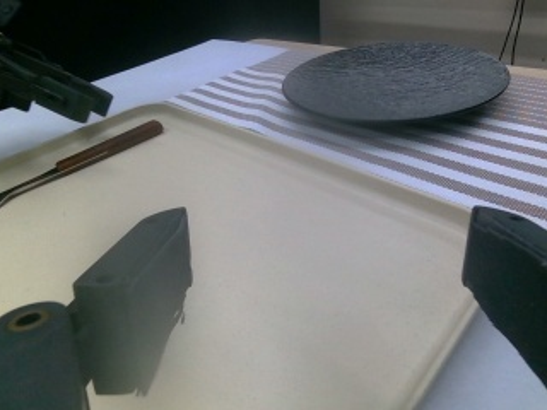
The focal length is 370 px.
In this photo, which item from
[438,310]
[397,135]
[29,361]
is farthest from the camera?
[397,135]

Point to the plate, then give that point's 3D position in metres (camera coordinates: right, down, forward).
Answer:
[397,81], at (0.127, -0.127, 0.374)

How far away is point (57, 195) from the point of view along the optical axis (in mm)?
299

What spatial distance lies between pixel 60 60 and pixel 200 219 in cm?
73.7

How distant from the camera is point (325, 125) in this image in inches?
13.04

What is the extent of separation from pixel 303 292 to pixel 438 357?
6.8 cm

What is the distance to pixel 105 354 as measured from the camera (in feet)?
0.223

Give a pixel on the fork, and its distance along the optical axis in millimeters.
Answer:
(52, 175), 323 millimeters

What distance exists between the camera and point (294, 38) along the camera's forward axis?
1336 millimetres

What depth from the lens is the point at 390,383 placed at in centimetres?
13.9

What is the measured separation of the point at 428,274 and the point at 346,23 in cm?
162.4

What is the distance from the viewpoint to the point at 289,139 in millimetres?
322

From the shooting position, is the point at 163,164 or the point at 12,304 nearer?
the point at 12,304

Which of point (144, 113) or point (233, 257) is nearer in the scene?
point (233, 257)

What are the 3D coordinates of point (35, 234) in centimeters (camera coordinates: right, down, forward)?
(-16.2, 2.0, 26.1)

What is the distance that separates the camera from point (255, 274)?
19.8cm

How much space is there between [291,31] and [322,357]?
1341 millimetres

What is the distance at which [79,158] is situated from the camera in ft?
1.080

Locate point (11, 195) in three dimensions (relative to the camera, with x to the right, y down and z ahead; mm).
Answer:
(-210, -8, 308)
